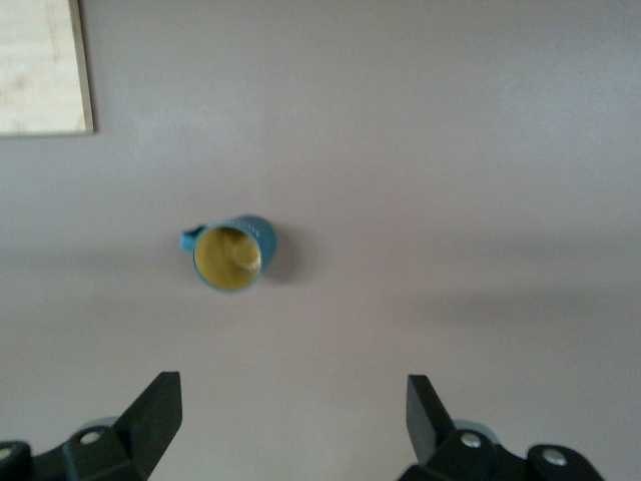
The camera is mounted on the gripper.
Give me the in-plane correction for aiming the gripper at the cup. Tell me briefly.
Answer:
11.0 centimetres left and 0.4 centimetres up, roughly.
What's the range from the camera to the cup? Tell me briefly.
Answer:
Maybe 53.3 centimetres.
